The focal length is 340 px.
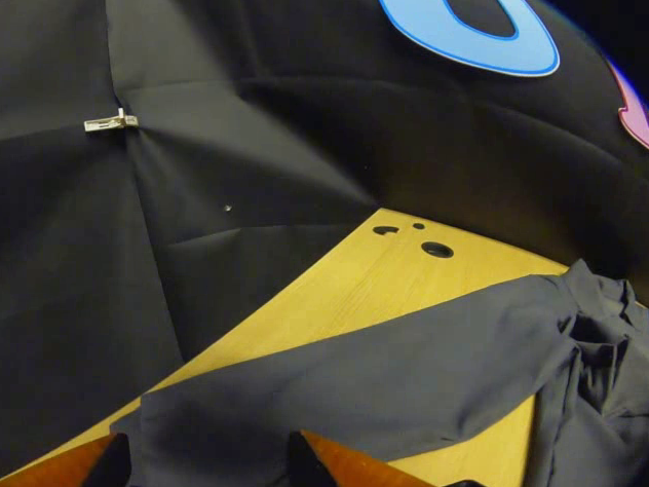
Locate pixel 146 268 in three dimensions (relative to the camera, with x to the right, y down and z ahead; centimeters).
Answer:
(-34.3, 5.0, 56.9)

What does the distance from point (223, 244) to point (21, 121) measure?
1.561ft

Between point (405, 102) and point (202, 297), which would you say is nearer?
point (405, 102)

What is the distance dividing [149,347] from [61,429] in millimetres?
290

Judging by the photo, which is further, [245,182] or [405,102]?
[245,182]

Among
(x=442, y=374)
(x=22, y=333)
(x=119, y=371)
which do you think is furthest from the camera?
(x=119, y=371)

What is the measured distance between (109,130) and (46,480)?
1.999 ft

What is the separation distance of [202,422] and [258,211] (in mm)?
532

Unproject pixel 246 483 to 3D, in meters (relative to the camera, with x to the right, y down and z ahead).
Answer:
(-0.031, 0.153, 0.137)

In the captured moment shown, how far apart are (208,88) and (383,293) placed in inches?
20.39

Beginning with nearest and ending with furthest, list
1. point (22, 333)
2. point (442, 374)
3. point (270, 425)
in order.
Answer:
1. point (270, 425)
2. point (442, 374)
3. point (22, 333)

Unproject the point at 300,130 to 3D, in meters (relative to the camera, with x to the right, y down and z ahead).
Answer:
(-0.032, -0.252, 0.622)

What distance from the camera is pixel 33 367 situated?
36.3 cm

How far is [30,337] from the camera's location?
364 mm

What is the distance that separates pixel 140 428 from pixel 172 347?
1.785 ft

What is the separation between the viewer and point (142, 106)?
19.93 inches

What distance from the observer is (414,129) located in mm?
535

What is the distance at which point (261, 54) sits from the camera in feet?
1.749

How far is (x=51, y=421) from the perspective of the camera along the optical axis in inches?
14.83

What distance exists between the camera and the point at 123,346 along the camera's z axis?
20.80 inches

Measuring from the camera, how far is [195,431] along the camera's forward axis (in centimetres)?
16.6

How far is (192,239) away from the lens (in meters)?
0.615

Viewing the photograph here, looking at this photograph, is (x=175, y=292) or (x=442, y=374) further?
(x=175, y=292)
